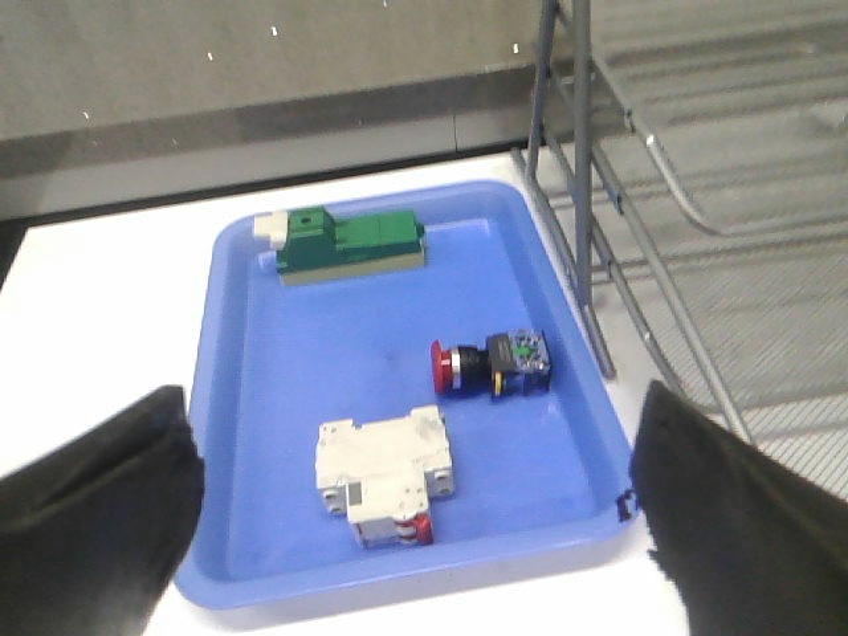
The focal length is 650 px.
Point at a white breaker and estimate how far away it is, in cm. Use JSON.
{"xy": [380, 471], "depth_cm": 36.2}
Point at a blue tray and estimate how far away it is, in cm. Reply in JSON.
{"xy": [293, 358], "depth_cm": 47.1}
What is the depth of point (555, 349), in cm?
43.3
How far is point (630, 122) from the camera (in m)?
0.327
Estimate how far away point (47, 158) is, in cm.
57.4
